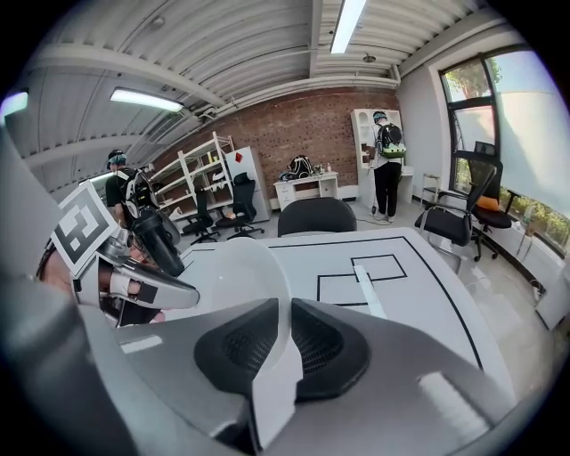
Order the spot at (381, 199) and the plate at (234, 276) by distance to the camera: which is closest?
The plate at (234, 276).
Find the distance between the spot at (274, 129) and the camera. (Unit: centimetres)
240.5 centimetres, roughly.
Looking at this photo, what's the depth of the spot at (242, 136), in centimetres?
The camera is 251.7 centimetres from the spot at (242, 136).
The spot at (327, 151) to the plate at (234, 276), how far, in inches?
Somewhere around 120.6 inches.
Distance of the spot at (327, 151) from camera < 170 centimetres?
No.
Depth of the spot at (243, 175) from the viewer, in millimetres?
I'd say 2086 millimetres.
